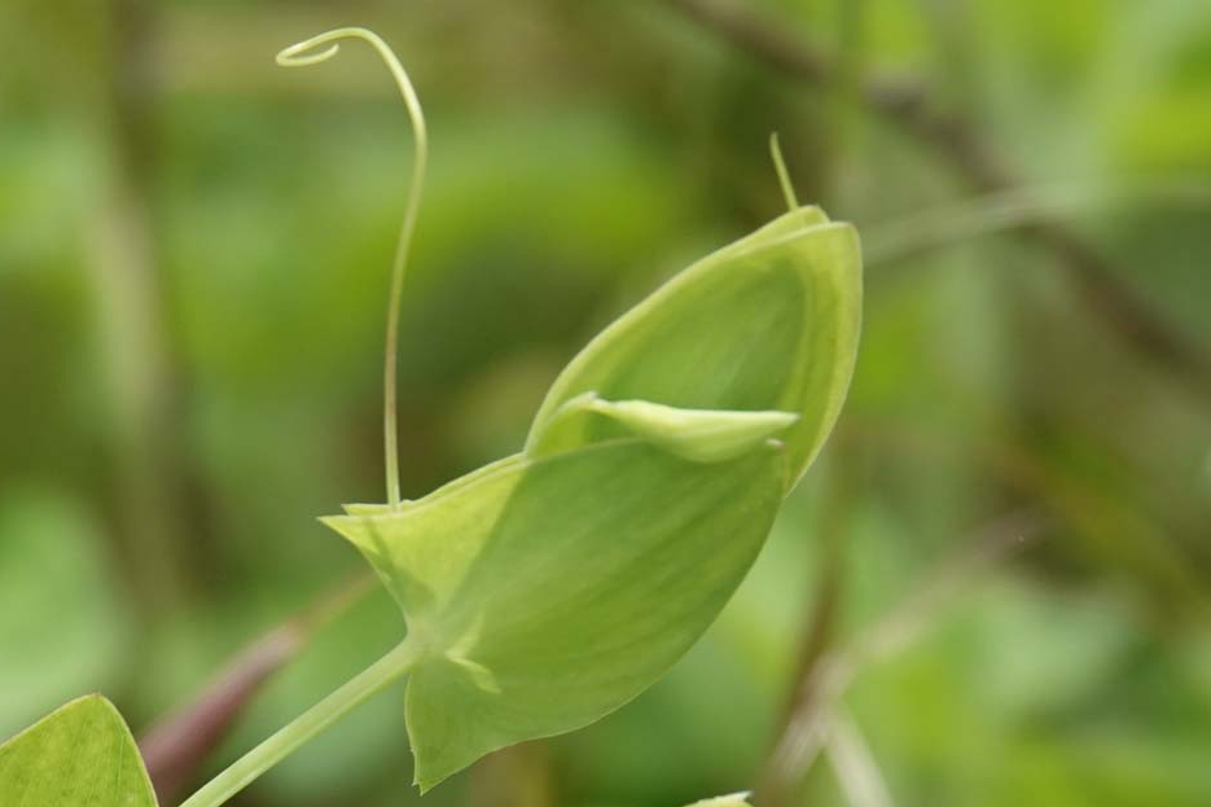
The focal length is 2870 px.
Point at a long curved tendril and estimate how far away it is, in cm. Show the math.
Pixel: (408, 218)
Opposite edges: (362, 26), (398, 503)
Apparent span = √((398 - 362)² + (503 - 26)²) = 478 px
Real span ≈ 2.7 cm
Depth = focal length · real span / apparent span = 2870 · 2.7 / 478 = 16.2 cm
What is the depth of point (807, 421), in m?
0.149
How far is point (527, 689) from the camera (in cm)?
15.4
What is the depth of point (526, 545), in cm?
15.0
